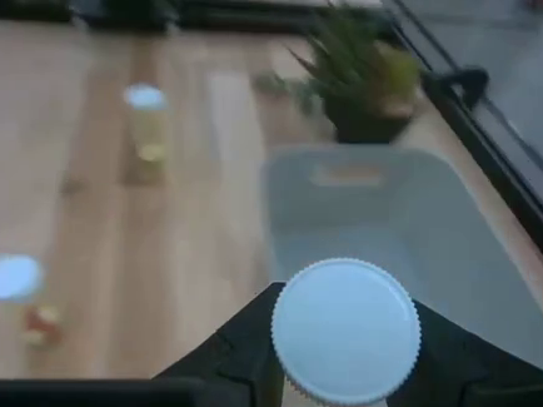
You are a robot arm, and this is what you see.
Test item: indicate whether the white round cap at (9, 277) is located left or right of the gripper. -> Left.
How far ahead of your fingertips is the white round cap at (9, 277), counting only the way the gripper faces? -> About 79 mm along the axis.
